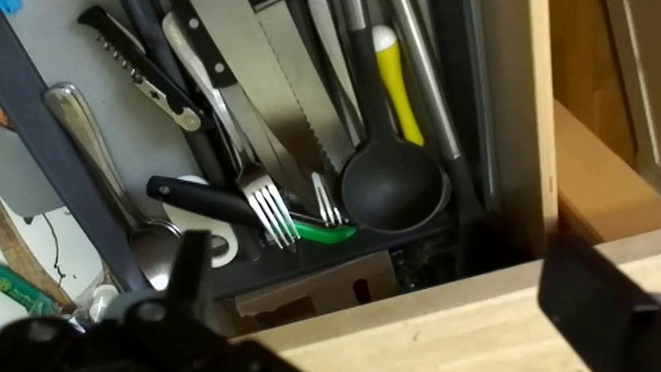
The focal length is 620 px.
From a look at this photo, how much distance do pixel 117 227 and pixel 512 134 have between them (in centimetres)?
34.3

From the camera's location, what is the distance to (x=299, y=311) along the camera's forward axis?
60.8cm

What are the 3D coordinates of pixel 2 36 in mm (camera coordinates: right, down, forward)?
(-240, -109, 425)

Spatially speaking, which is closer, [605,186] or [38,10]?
[38,10]

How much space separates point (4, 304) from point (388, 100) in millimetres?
428

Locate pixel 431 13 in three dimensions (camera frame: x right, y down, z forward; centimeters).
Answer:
(7.5, -13.1, 47.9)

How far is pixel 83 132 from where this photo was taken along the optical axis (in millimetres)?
481

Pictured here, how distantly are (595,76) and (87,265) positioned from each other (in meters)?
1.196

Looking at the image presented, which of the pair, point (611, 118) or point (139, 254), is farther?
point (611, 118)

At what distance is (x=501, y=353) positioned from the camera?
1.441 feet

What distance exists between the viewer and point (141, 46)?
45.0cm

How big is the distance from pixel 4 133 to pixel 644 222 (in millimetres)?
493

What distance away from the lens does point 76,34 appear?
1.455 ft

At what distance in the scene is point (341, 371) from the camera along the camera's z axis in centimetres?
42.4

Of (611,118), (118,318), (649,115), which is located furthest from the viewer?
(611,118)

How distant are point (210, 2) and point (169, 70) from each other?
0.063m

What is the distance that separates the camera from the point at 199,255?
0.138 metres

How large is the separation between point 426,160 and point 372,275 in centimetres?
13.1

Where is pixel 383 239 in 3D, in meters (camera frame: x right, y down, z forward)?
(0.046, 0.048, 0.563)

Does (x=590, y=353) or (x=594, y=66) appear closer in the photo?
(x=590, y=353)

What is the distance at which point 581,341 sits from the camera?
14.8 centimetres

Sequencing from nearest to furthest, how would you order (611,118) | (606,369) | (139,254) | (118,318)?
1. (118,318)
2. (606,369)
3. (139,254)
4. (611,118)

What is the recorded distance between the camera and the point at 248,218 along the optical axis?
533mm
